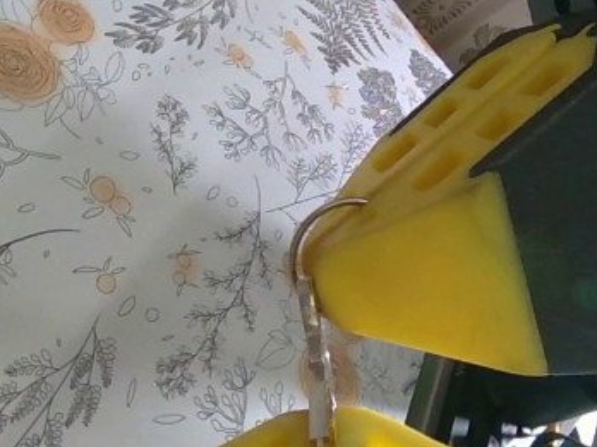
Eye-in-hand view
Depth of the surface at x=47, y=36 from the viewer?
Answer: About 29.9 centimeters.
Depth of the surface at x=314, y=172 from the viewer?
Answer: About 38.8 centimeters.
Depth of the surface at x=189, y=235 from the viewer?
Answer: About 30.7 centimeters.
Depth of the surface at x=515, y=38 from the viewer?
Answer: About 13.4 centimeters.
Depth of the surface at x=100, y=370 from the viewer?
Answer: About 25.2 centimeters.
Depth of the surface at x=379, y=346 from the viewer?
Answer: About 36.3 centimeters.
